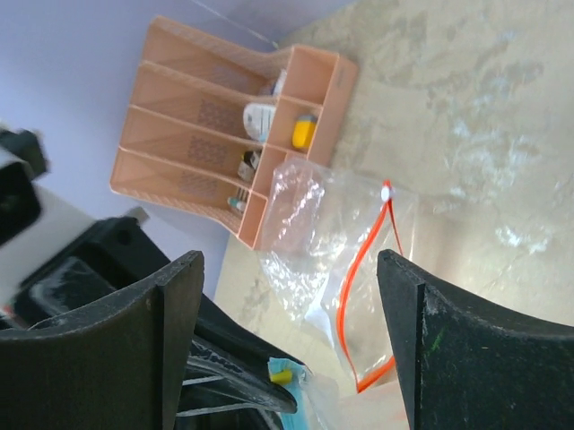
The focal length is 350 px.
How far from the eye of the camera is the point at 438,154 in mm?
406

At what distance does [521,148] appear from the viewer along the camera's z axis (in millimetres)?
331

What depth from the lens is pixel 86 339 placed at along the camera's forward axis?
65mm

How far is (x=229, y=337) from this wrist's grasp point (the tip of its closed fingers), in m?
0.052

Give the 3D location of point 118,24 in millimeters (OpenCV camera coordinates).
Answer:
(-340, -382, 679)

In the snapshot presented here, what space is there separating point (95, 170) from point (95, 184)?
29 millimetres

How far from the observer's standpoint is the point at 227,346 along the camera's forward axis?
0.544 ft

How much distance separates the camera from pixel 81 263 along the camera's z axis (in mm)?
155

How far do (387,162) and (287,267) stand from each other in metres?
0.201

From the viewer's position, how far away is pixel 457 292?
3.80 inches

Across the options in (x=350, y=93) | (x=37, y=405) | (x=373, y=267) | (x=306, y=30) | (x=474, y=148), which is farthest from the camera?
(x=306, y=30)

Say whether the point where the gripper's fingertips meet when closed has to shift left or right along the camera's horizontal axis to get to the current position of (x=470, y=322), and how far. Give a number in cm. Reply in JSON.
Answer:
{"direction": "right", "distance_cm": 3.9}

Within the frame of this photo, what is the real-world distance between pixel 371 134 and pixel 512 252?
0.833 feet

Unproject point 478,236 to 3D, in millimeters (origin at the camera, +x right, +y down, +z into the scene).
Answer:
(185, 17, 349)

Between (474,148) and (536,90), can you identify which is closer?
(536,90)

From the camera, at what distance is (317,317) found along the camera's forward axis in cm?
41.5

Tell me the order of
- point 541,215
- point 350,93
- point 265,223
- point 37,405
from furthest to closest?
1. point 350,93
2. point 265,223
3. point 541,215
4. point 37,405

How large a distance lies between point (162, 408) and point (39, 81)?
74.4cm

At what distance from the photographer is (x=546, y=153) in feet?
1.025

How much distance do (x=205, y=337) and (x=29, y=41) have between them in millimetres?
721

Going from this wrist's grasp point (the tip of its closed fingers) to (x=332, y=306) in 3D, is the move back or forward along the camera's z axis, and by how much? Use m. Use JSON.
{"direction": "forward", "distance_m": 0.231}

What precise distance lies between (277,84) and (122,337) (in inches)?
26.04

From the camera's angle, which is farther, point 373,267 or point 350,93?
point 350,93

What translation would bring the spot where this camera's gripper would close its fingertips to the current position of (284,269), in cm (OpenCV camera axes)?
(-1.1, 5.6, 36.0)

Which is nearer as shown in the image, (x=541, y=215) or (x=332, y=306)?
(x=541, y=215)

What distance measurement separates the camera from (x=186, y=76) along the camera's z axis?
0.642 meters

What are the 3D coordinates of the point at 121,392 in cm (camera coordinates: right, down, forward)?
(-3.9, 3.9, 7.8)
